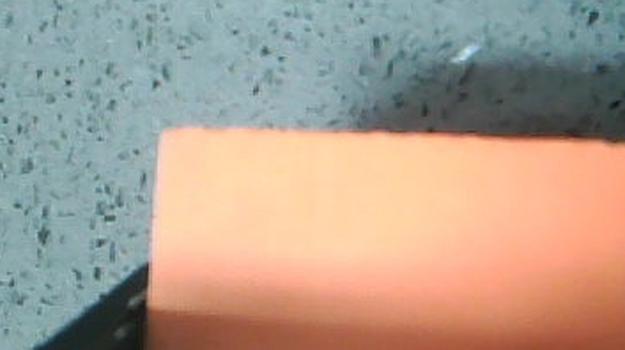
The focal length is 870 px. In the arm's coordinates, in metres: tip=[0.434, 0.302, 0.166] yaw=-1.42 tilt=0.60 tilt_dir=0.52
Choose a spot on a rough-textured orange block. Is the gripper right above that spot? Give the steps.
Rough-textured orange block: pixel (393, 319)
Going straight down, the gripper lands at: (462, 321)
Gap right in the image ≈ -0.004 m
Gap up in the image ≈ 0.002 m
Image right, in the arm's axes = (cos(yaw), sin(yaw)) = (cos(-1.42), sin(-1.42)) = (0.150, -0.989)
Image up, in the arm's axes = (-sin(yaw), cos(yaw)) = (0.989, 0.150)
Move = gap right * image right + gap up * image up = -0.004 * (0.150, -0.989) + 0.002 * (0.989, 0.150) = (0.001, 0.004) m
New position = tip + move = (0.434, 0.302) + (0.001, 0.004) = (0.435, 0.306) m
Length of the move = sqrt(0.001^2 + 0.004^2) = 0.004 m
Lined up (within 0.02 m)? 0.004 < 0.02, so yes
